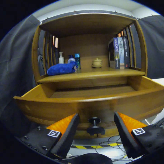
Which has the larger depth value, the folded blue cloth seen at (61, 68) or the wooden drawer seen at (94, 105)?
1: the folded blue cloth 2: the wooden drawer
1

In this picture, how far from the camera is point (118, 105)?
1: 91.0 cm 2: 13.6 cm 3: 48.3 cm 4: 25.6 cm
2

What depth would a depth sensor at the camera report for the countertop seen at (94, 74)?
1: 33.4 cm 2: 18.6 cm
1

